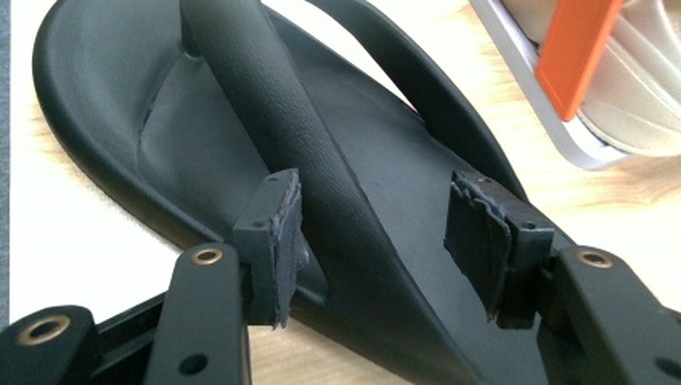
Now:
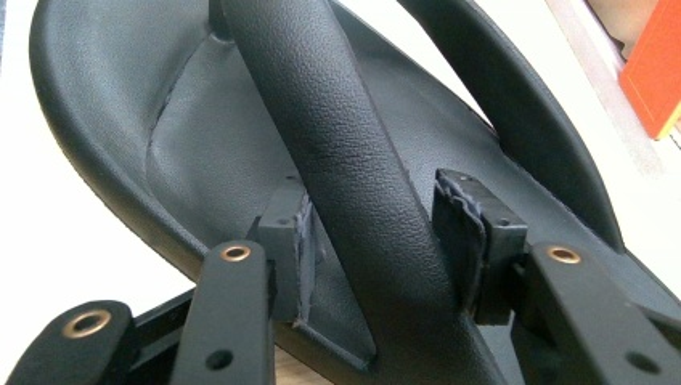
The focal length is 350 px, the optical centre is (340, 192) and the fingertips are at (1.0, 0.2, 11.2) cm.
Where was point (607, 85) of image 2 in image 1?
[527, 78]
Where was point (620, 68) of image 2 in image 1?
[536, 63]
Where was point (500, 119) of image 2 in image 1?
[424, 109]
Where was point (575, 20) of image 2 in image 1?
[499, 25]
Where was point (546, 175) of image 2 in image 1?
[466, 153]
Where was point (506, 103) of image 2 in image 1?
[427, 97]
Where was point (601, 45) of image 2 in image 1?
[521, 45]
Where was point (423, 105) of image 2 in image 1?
[363, 100]
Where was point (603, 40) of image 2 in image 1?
[522, 42]
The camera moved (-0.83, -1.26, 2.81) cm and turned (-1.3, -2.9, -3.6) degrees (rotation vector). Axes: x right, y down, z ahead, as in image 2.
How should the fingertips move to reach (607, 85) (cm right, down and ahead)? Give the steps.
Match in image 1: (527, 78)
Lens distortion: small
With the camera's turn undone = (527, 78) rotated by (1.3, 2.9, 3.6) degrees = (559, 79)
Shift in x = 559 - 607 = -48 px
Pixels from centre = 559 - 340 = 219 px
Depth = (focal length * move right - pixels from centre * move ahead) / shift = (350 * (-0.83) - 219 * 2.81) / (-48) = (-290.5 - 615.39) / (-48) = -905.89 / (-48) = 18.9 cm
Right of the camera: about 14.6 cm
Down from the camera: about -5.9 cm
Offset = (right, down, depth) - fingertips = (14.6, -5.9, 18.9) - (1.0, 0.2, 11.2) = (13.6, -6.1, 7.7) cm
Between the fingers? no
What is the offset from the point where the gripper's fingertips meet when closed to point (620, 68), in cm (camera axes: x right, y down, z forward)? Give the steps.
Match in image 1: (536, 63)
Lens distortion: small
With the camera's turn undone = (536, 63) rotated by (1.3, 2.9, 3.6) degrees = (570, 63)
Shift in x = 570 - 620 = -50 px
Pixels from centre = 570 - 340 = 230 px
Depth = (focal length * move right - pixels from centre * move ahead) / shift = (350 * (-0.83) - 230 * 2.81) / (-50) = (-290.5 - 646.3) / (-50) = -936.8 / (-50) = 18.7 cm
Right of the camera: about 15.1 cm
Down from the camera: about -6.7 cm
Offset = (right, down, depth) - fingertips = (15.1, -6.7, 18.7) - (1.0, 0.2, 11.2) = (14.1, -6.9, 7.5) cm
Between the fingers? no
